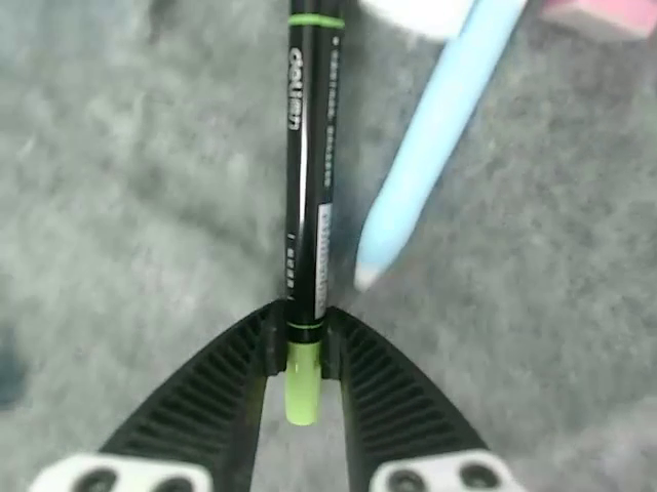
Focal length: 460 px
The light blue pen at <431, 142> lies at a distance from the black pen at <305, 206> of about 3 centimeters.
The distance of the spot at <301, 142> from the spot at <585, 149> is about 7 centimeters.
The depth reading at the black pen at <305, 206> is 10 centimeters.
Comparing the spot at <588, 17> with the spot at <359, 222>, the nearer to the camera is the spot at <588, 17>.
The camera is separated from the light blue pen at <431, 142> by 10 centimeters.
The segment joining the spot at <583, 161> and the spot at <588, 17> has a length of 3 centimeters.
